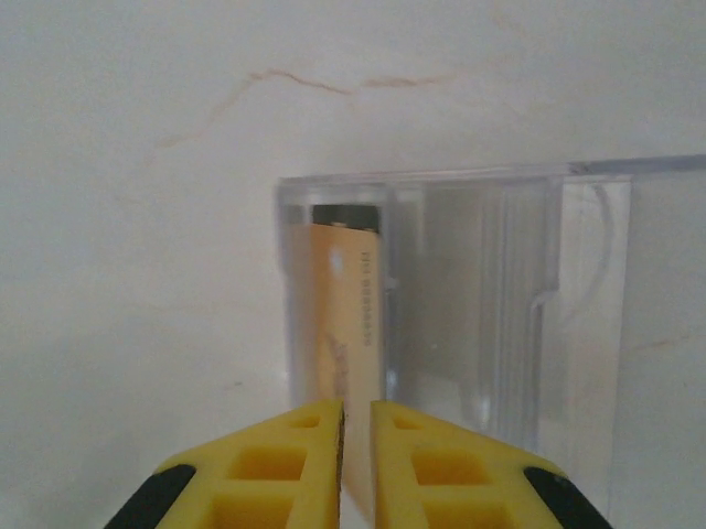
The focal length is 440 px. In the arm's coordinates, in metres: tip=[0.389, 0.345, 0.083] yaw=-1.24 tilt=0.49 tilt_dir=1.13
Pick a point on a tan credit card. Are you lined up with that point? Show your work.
Tan credit card: pixel (344, 228)
Spot straight below the gripper: (420, 338)
Offset right in the image ≈ -0.011 m
Offset up in the image ≈ 0.041 m
Image right, in the arm's axes = (cos(yaw), sin(yaw)) = (cos(-1.24), sin(-1.24)) = (0.325, -0.946)
Image up, in the arm's axes = (-sin(yaw), cos(yaw)) = (0.946, 0.325)
Move = offset right × image right + offset up × image up = -0.011 × (0.325, -0.946) + 0.041 × (0.946, 0.325) = (0.035, 0.024) m
Goal = tip + move = (0.389, 0.345) + (0.035, 0.024) = (0.424, 0.369) m
Length of the move = √(0.035² + 0.024²) = 0.042 m
Lined up (within 0.02 m)? 0.042 ≥ 0.02, so no
